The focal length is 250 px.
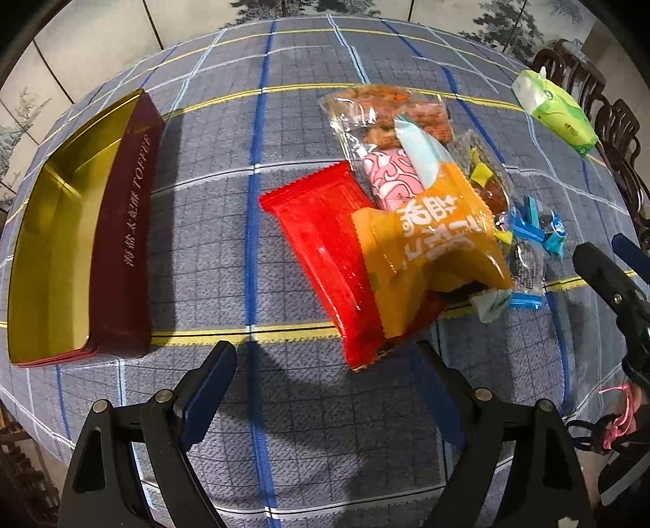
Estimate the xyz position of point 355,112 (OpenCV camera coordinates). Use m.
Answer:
(0.022, -0.115, 0.148)

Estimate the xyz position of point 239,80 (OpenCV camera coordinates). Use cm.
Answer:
(-9.2, -21.3, 20.0)

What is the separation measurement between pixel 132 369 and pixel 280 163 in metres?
0.175

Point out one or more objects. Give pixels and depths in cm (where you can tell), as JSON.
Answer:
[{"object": "orange packet", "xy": [427, 252], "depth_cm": 9.1}, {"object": "red packet", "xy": [325, 252], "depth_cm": 12.9}, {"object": "open maroon toffee tin", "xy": [81, 244]}]

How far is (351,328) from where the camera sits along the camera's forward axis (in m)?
0.121

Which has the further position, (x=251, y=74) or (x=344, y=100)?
(x=251, y=74)

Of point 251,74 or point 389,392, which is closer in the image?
point 389,392

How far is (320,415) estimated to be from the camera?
116 mm

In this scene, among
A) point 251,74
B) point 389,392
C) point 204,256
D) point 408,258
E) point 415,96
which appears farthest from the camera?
point 251,74

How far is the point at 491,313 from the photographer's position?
99mm

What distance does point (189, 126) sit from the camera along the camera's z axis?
0.179m

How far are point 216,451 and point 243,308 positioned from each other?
0.087m

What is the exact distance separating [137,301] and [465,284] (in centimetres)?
18.1

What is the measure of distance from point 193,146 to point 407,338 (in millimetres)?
216

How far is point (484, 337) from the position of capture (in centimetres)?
12.8

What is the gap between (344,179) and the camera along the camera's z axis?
143 mm

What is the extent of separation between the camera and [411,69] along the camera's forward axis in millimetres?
205

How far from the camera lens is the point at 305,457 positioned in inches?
4.23
